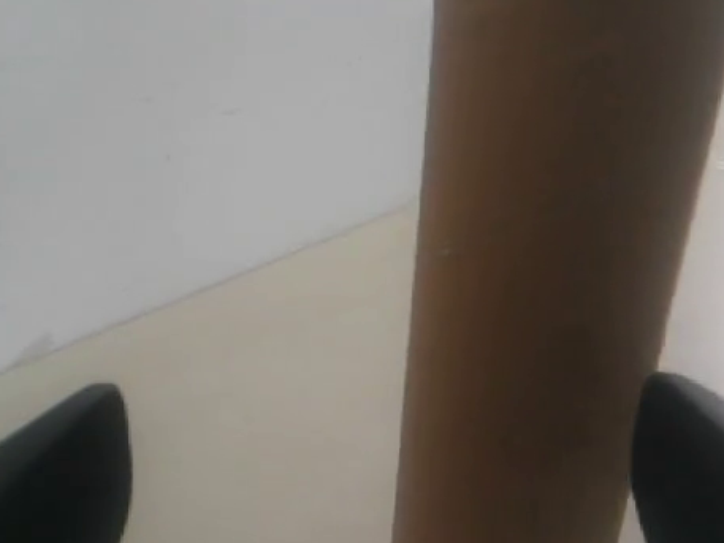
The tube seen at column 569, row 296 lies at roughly 12.6 centimetres from the camera.
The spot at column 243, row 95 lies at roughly 44.5 centimetres from the camera.
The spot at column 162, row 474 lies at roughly 33.0 centimetres from the camera.
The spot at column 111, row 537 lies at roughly 11.3 centimetres from the camera.
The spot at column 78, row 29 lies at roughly 36.0 centimetres from the camera.
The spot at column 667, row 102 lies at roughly 11.2 centimetres from the camera.
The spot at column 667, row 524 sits 10.8 centimetres from the camera.
